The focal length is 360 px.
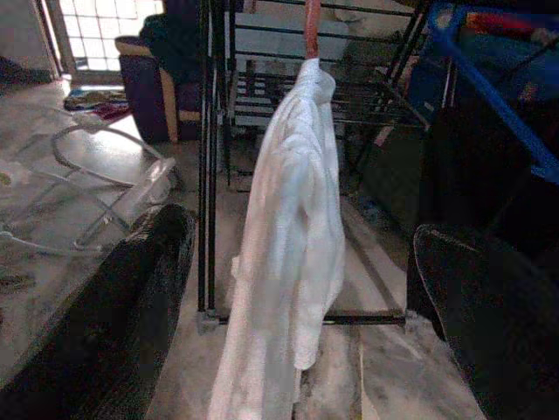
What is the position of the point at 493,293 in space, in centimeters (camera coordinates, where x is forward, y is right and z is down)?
(6.9, 4.1, 1.6)

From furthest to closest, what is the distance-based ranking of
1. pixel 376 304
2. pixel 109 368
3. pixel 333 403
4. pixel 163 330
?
1. pixel 376 304
2. pixel 333 403
3. pixel 163 330
4. pixel 109 368

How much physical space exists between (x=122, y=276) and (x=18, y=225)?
1235 millimetres

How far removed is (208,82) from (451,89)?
530 mm

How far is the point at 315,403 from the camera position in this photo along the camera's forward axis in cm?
77.3

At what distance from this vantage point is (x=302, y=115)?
0.252 meters

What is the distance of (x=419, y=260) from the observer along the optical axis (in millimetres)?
98

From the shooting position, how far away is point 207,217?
0.835 m

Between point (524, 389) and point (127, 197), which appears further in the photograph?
point (127, 197)

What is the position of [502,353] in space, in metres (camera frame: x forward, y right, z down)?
(0.067, 0.042, 0.027)

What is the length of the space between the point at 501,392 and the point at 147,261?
73mm

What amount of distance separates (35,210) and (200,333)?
0.698 meters

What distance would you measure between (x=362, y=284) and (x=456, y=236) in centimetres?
105.1

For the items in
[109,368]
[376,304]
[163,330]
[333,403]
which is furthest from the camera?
[376,304]

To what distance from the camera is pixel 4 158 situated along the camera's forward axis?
1.274 meters

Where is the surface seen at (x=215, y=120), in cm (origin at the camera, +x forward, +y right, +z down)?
(74.1, -14.0, -18.6)

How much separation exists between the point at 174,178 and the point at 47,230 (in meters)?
0.423

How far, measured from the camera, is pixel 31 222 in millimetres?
1057

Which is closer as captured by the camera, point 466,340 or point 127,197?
point 466,340

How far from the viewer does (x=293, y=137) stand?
0.780 ft

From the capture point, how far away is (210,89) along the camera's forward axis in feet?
2.341

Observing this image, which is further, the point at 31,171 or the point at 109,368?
the point at 31,171

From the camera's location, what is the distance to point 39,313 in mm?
847
